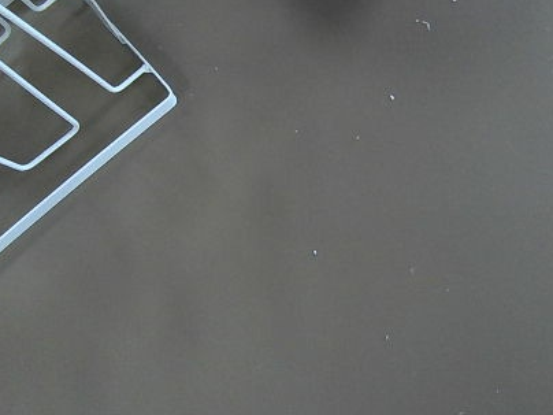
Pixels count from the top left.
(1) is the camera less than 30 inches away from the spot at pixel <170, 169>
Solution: Yes
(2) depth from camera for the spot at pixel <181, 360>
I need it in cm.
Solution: 38.4 centimeters
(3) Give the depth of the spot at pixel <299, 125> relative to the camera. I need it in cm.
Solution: 40.3 centimeters
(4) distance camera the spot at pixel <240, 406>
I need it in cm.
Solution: 37.7 centimeters
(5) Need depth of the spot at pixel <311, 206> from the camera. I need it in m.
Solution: 0.394 meters
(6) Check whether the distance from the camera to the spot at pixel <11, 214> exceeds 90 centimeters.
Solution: No
